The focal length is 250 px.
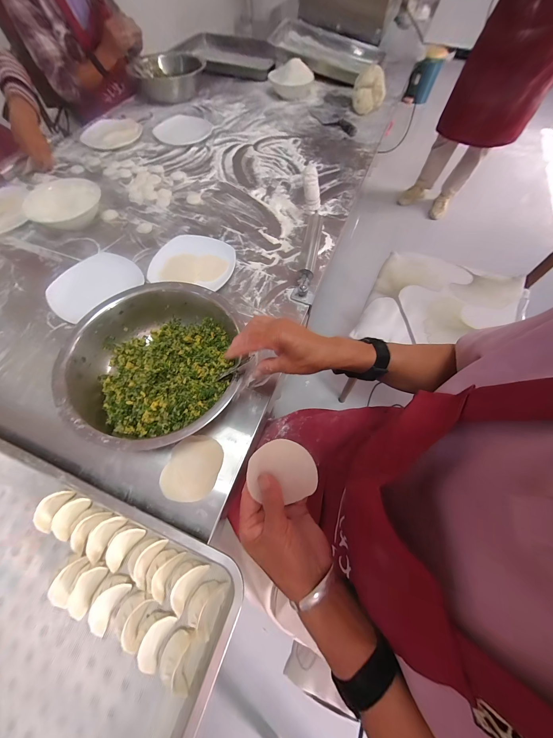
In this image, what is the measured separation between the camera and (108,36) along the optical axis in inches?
40.19

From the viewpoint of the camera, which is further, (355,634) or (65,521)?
(65,521)

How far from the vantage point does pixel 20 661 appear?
0.30 meters

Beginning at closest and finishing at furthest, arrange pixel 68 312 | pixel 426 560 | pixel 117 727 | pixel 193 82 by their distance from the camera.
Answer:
pixel 426 560 < pixel 117 727 < pixel 68 312 < pixel 193 82

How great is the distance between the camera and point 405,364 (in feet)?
1.11

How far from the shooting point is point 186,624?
31.1cm

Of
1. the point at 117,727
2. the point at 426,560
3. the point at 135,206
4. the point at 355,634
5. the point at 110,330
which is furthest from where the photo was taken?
the point at 135,206

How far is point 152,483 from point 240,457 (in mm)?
139

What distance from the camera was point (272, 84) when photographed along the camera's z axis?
1097 millimetres

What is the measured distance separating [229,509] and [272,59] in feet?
6.38

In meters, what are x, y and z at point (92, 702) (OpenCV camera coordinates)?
(-0.210, 0.380, 0.290)

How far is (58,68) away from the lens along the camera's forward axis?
0.99m

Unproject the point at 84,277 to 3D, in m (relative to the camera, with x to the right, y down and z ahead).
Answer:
(-0.412, -0.195, 0.544)

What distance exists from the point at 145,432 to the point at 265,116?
128.8 cm

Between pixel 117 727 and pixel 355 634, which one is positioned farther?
pixel 117 727

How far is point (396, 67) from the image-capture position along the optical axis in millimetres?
1270

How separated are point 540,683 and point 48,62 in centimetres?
191.1

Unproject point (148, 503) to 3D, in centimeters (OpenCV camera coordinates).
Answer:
(-19.1, 20.1, 37.9)

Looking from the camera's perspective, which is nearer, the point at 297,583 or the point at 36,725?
the point at 297,583

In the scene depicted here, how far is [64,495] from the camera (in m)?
0.36

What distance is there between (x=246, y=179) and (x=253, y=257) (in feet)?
1.20

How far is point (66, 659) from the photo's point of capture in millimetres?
301

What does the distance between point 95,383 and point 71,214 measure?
1.641 feet
